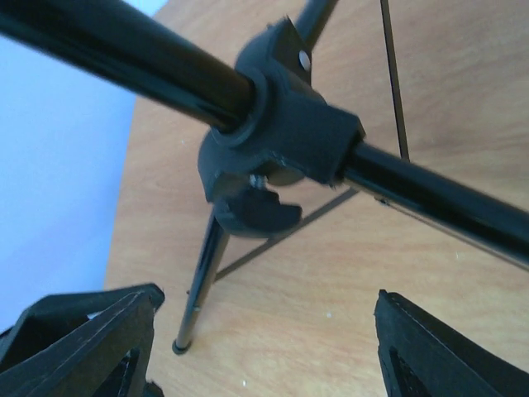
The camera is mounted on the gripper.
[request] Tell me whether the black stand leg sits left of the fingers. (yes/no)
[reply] Yes.
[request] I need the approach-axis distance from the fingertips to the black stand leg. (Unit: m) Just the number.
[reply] 0.066
